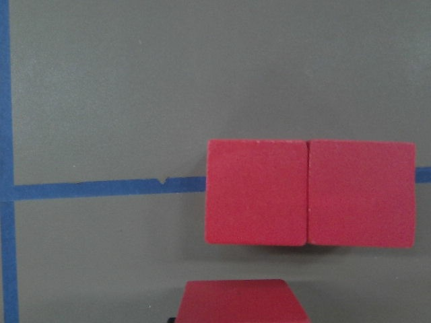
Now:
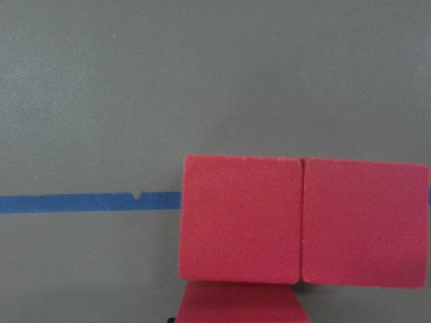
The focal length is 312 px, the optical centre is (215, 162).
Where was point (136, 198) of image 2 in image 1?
[162, 182]
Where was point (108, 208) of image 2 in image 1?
[137, 192]
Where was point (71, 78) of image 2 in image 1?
[103, 79]
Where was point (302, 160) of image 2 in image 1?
[307, 142]
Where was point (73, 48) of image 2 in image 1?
[104, 53]
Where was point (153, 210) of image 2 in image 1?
[177, 193]
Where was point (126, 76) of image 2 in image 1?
[151, 76]
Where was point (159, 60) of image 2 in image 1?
[180, 61]
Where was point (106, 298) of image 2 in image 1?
[137, 271]
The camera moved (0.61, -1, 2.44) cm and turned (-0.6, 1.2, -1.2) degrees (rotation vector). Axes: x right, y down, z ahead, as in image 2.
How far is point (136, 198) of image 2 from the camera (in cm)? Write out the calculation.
In image 1: (162, 182)
Lens distortion: small
With the camera's turn undone = (162, 182) rotated by (0.6, -1.2, 1.2) degrees = (155, 178)
Shift in y = 178 - 198 = -20 px
Pixels from centre = 178 - 162 = 16 px
Depth = (focal length * move down - pixels from centre * move ahead) / shift = (312 * (-1) - 16 * 2.44) / (-20) = (-312 - 39.04) / (-20) = -351.04 / (-20) = 17.6 cm
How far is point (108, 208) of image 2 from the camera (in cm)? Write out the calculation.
In image 1: (137, 192)
Lens distortion: small
With the camera's turn undone = (137, 192) rotated by (0.6, -1.2, 1.2) degrees = (130, 187)
Shift in x = 130 - 108 = 22 px
Pixels from centre = 130 - 215 = -85 px
Depth = (focal length * move right - pixels from centre * move ahead) / shift = (312 * 0.61 - (-85) * 2.44) / 22 = (190.32 - (-207.4)) / 22 = 397.72 / 22 = 18.1 cm
